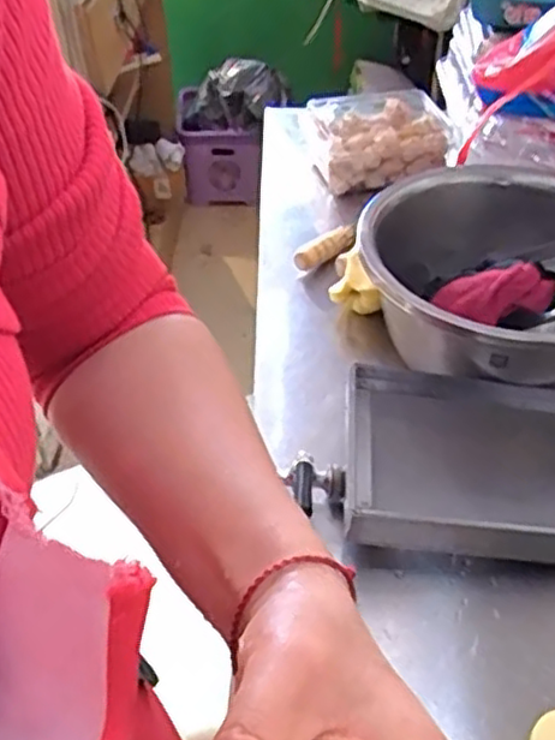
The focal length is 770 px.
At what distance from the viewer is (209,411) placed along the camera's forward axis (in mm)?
337

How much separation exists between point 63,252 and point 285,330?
514mm

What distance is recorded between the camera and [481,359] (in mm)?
624

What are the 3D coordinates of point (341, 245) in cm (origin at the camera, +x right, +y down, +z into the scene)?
(7.1, -13.5, 85.9)

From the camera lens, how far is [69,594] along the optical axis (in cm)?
21.2

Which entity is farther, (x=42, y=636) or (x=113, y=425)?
(x=113, y=425)

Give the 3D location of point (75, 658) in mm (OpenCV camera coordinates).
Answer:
(-58, 84, 223)

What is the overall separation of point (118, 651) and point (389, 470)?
1.222 ft

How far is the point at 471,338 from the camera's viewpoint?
23.73 inches

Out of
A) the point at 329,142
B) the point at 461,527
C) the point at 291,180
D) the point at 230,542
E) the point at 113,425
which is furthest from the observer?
the point at 291,180

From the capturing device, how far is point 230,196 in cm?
241.3

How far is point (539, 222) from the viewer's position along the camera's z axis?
2.513ft

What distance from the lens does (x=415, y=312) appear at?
2.029 ft

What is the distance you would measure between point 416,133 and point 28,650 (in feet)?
2.886

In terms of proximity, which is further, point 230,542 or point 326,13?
point 326,13

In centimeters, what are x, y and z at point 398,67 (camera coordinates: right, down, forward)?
(37.9, -93.3, 247.2)

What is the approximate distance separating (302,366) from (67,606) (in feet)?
1.813

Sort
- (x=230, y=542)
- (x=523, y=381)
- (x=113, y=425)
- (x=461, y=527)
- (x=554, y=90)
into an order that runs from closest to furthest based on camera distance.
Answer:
(x=230, y=542), (x=113, y=425), (x=461, y=527), (x=523, y=381), (x=554, y=90)

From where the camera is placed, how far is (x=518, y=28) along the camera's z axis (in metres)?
0.954

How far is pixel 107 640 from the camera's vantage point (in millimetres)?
215

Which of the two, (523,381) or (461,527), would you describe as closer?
(461,527)

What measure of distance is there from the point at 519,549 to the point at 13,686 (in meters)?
0.384

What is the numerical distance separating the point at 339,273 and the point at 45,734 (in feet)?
2.154
